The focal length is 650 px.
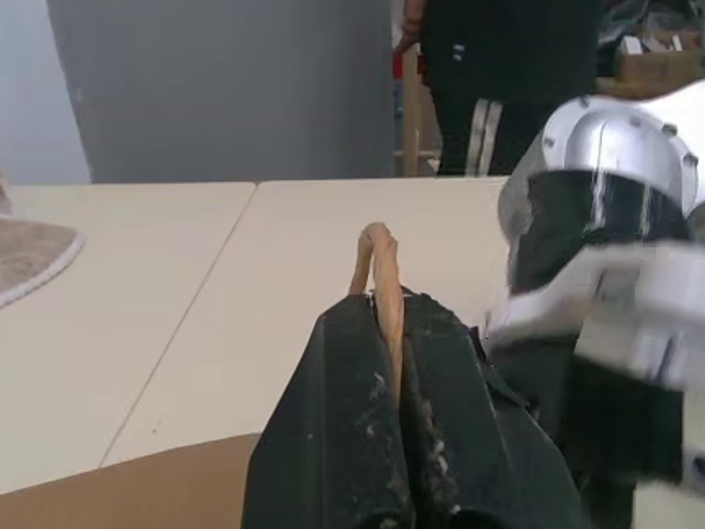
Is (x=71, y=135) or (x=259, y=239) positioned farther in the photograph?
(x=71, y=135)

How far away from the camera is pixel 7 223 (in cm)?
59.7

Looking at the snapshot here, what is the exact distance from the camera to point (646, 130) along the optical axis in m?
0.240

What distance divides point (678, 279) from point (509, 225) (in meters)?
0.171

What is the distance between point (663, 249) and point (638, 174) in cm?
11.3

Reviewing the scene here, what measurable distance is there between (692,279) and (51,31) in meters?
0.979

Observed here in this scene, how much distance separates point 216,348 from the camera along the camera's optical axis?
456 mm

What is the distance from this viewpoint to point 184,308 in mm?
501

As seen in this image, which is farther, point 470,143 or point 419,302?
point 470,143

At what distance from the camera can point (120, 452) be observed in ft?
1.221

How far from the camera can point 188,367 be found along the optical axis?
437 millimetres

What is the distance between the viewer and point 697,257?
0.387 feet

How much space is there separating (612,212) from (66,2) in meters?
0.906

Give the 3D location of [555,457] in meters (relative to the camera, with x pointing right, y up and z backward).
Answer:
(0.019, -0.019, -0.062)

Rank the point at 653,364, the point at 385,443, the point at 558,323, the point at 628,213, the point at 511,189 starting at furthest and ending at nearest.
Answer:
the point at 511,189 > the point at 628,213 > the point at 558,323 > the point at 653,364 > the point at 385,443

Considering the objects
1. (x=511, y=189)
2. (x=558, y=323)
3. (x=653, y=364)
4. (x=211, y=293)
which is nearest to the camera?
(x=653, y=364)

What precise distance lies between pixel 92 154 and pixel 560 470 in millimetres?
1041

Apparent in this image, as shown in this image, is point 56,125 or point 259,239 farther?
point 56,125

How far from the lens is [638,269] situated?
12.3cm

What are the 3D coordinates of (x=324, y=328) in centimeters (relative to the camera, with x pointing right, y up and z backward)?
(-0.3, -0.8, -7.7)

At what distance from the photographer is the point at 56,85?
909 mm

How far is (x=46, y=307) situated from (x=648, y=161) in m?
0.459

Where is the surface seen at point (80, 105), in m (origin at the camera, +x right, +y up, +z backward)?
(-0.410, 0.240, -0.954)
